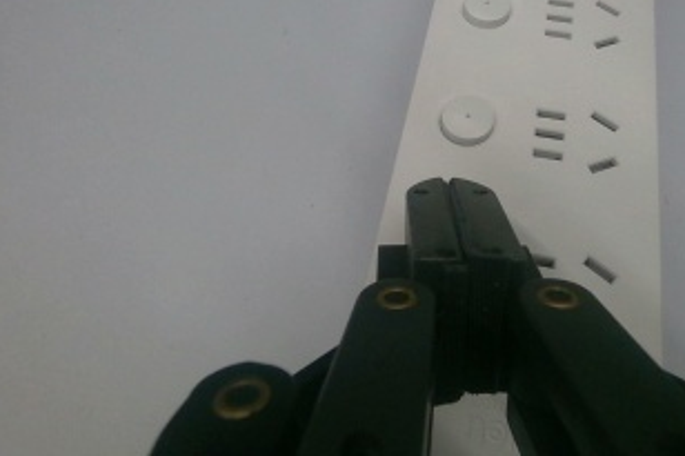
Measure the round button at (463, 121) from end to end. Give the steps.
True size ≈ 1.5 cm
Opposite edges: (439, 121), (494, 121)
Size in the image = 494 - 439 = 55 px
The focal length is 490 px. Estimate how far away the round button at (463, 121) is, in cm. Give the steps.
Depth = focal length · true size / size in the image = 490 · 1.5 / 55 = 13.4 cm
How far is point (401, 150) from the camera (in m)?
0.129
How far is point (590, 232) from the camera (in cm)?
11.6
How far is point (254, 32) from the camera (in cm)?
19.1
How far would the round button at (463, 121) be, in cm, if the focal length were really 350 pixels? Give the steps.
Depth = focal length · true size / size in the image = 350 · 1.5 / 55 = 9.5 cm
